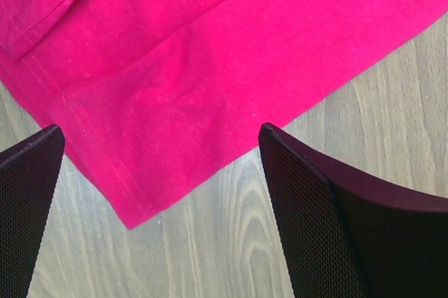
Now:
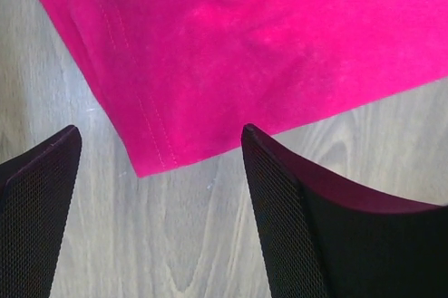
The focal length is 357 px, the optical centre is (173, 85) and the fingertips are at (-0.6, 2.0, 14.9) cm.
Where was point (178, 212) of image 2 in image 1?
[140, 250]
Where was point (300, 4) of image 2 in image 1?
[207, 72]
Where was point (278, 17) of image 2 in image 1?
[195, 84]
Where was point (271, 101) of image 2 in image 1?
[210, 144]
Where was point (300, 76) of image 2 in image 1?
[224, 121]
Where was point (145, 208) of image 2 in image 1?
[113, 253]
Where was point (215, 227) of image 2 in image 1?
[174, 258]
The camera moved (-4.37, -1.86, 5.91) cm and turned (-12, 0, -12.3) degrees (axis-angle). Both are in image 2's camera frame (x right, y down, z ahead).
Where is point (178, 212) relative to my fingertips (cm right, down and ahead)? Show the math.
In image 1: (140, 250)
Lens distortion: small
With the camera's turn undone = (140, 250) rotated by (12, 0, 12.3) degrees = (118, 157)
Disparity in x = 118 - 178 = -60 px
Pixels from centre = 118 - 173 = -55 px
Depth = (focal length * move right - pixels from centre * move ahead) / disparity = (357 * (-4.37) - (-55) * 5.91) / (-60) = (-1560.09 - (-325.05)) / (-60) = -1235.04 / (-60) = 20.6 cm
Right of the camera = (x - centre x) * depth / focal length = (178 - 173) * 20.6 / 357 = 0.3 cm
Down from the camera = (y - centre y) * depth / focal length = (212 - 85) * 20.6 / 357 = 7.3 cm
Offset = (right, down, depth) - fingertips = (0.3, 7.3, 20.6) - (-0.6, 2.0, 14.9) = (0.9, 5.3, 5.7) cm
Is that point where the fingertips would close? no
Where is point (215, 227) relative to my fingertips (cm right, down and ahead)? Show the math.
In image 1: (174, 258)
Lens distortion: small
With the camera's turn undone = (174, 258) rotated by (12, 0, 12.3) degrees = (147, 170)
Disparity in x = 147 - 215 = -68 px
Pixels from centre = 147 - 173 = -26 px
Depth = (focal length * move right - pixels from centre * move ahead) / disparity = (357 * (-4.37) - (-26) * 5.91) / (-68) = (-1560.09 - (-153.66)) / (-68) = -1406.43 / (-68) = 20.7 cm
Right of the camera = (x - centre x) * depth / focal length = (215 - 173) * 20.7 / 357 = 2.4 cm
Down from the camera = (y - centre y) * depth / focal length = (227 - 85) * 20.7 / 357 = 8.2 cm
Offset = (right, down, depth) - fingertips = (2.4, 8.2, 20.7) - (-0.6, 2.0, 14.9) = (3.0, 6.2, 5.8) cm
Is that point where the fingertips would close? no
